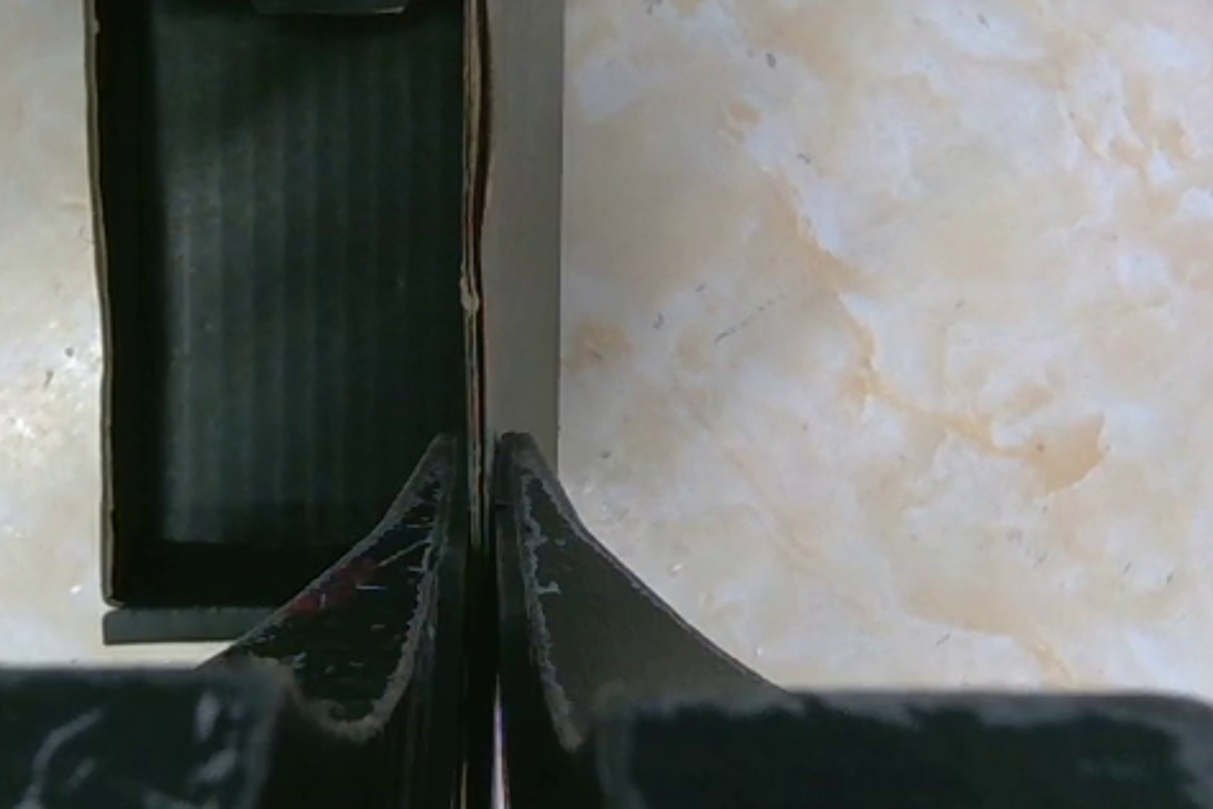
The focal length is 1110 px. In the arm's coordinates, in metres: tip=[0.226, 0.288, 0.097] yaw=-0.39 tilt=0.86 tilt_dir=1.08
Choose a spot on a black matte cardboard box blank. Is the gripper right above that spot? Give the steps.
Black matte cardboard box blank: at (323, 39)
Where the gripper would land: (448, 401)
Offset right in the image ≈ -0.024 m
Offset up in the image ≈ 0.070 m
Image right, in the arm's axes = (cos(yaw), sin(yaw)) = (cos(-0.39), sin(-0.39)) = (0.925, -0.380)
Image up, in the arm's axes = (-sin(yaw), cos(yaw)) = (0.380, 0.925)
Move = offset right × image right + offset up × image up = -0.024 × (0.925, -0.380) + 0.070 × (0.380, 0.925) = (0.004, 0.074) m
New position = tip + move = (0.226, 0.288) + (0.004, 0.074) = (0.230, 0.362) m
Length of the move = √(0.004² + 0.074²) = 0.074 m
Lined up (within 0.02 m)? 0.074 ≥ 0.02, so no
